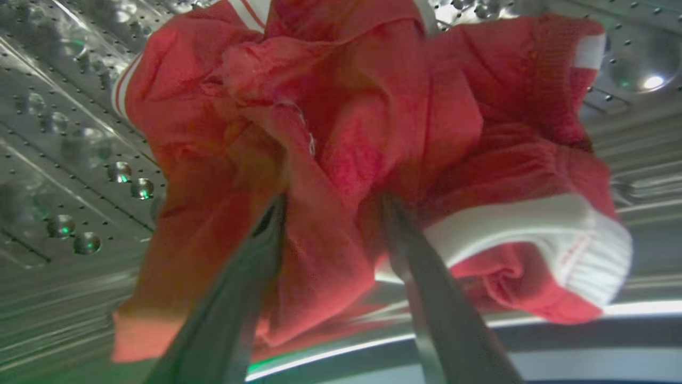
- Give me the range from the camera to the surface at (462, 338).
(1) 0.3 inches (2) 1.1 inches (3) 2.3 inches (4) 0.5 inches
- 3
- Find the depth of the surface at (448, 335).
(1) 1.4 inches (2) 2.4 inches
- 2
